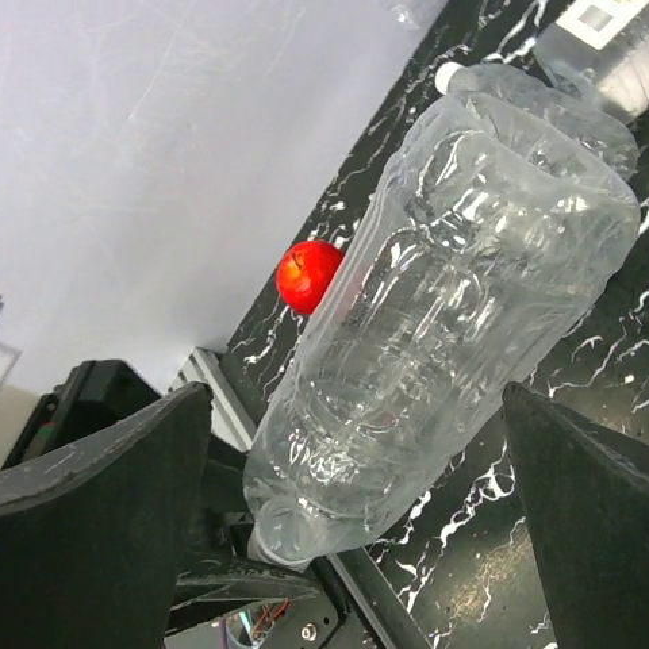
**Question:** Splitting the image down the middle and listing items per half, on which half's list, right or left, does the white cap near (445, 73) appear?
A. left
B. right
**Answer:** B. right

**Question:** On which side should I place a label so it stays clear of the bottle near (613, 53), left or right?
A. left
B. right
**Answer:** A. left

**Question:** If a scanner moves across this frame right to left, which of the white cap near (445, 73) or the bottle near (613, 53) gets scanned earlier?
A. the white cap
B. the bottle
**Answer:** B. the bottle

